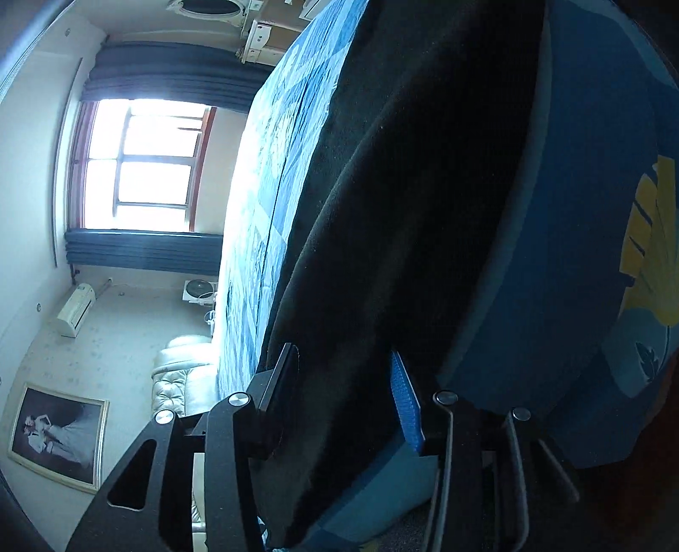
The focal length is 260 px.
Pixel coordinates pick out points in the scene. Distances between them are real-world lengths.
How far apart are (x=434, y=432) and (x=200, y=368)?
2.014 meters

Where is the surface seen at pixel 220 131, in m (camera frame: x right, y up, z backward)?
(-1.416, 1.779, -2.367)

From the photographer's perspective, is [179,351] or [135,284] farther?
[135,284]

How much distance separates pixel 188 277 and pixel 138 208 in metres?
1.159

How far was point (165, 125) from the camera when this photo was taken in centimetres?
210.1

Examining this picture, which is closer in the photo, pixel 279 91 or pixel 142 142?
pixel 279 91

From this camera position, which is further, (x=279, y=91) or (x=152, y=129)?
(x=152, y=129)

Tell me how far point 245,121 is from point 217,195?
3.125 feet

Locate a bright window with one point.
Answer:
(144, 166)

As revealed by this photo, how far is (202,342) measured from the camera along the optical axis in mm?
1898

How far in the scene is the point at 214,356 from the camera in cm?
176.0

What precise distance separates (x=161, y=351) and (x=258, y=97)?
2.000m

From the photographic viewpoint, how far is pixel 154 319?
2308mm

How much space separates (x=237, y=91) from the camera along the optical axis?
2.082m

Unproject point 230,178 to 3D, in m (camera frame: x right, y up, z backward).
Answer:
(-1.340, 1.275, -2.688)

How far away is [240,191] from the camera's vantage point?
0.825m

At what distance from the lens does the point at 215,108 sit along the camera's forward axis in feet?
7.182

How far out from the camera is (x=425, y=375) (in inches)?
3.48
